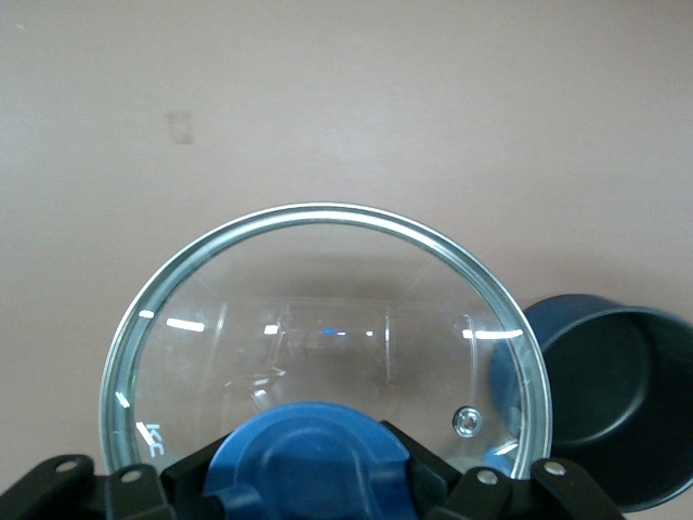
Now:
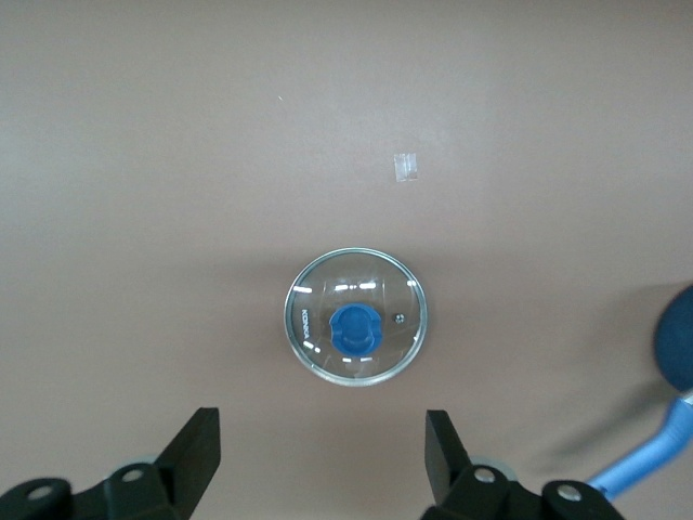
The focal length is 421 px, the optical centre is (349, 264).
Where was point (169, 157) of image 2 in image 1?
out of view
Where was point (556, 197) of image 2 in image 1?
[365, 180]
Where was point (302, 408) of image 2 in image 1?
[48, 425]
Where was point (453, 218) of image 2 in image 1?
[236, 197]
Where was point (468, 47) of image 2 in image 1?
out of view
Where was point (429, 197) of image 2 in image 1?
[207, 168]
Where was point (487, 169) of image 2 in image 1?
[280, 138]
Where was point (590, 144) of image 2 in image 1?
[408, 117]
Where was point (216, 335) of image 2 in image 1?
out of view
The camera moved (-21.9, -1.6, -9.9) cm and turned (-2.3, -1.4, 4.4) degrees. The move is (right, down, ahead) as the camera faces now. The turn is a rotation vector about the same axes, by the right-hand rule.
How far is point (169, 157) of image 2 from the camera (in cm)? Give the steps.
Same point in image 1: out of view, so can't triangulate
Depth ≈ 47.9 cm
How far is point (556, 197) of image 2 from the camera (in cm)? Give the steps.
Same point in image 1: (365, 180)
Lens distortion: small
With the camera's turn undone = (365, 180) rotated by (2.3, 1.4, -4.4) degrees = (368, 161)
Parallax in x = 368 − 556 = -188 px
Pixels from centre = 368 − 349 = 19 px
Depth = (focal length × move right − pixels from centre × move ahead) ÷ parallax = (421 × (-21.9) − 19 × (-9.9)) ÷ (-188) = (-9219.9 − (-188.1)) ÷ (-188) = -9031.8 ÷ (-188) = 48.0 cm
